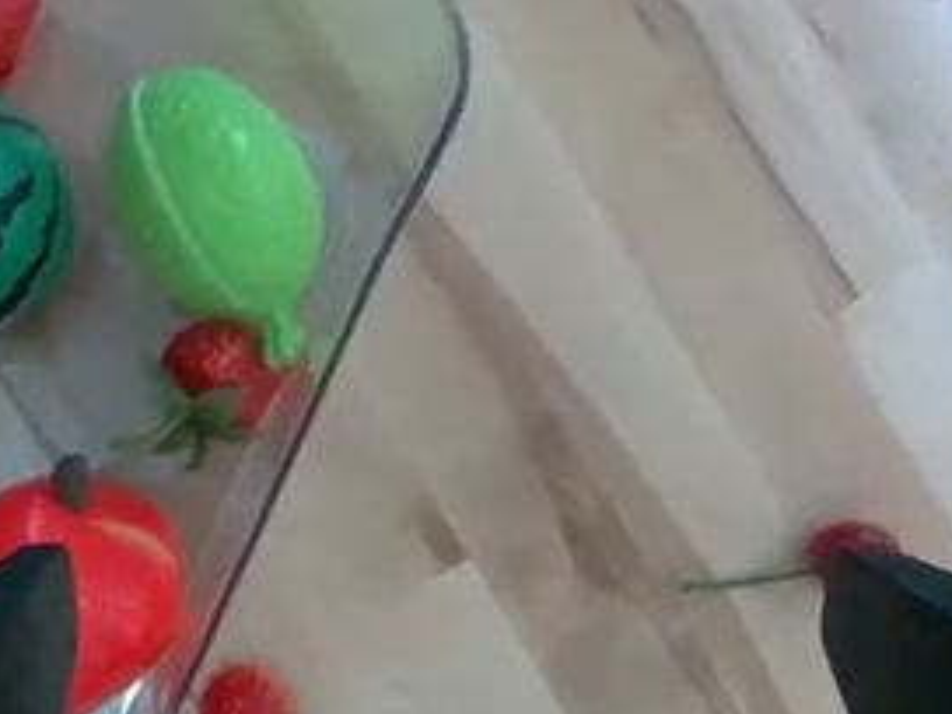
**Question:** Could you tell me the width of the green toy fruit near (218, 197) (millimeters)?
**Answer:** I'd say 48 mm.

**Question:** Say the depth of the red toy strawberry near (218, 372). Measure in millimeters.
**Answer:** I'd say 292 mm.

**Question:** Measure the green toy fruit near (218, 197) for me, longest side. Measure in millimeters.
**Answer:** My estimate is 81 mm.

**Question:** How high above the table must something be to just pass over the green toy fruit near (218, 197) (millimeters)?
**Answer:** Its top is 43 mm up.

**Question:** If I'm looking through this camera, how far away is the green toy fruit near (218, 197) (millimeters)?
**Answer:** Somewhere near 285 mm.

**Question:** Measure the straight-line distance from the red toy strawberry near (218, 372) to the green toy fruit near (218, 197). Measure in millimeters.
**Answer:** That's roughly 44 mm.

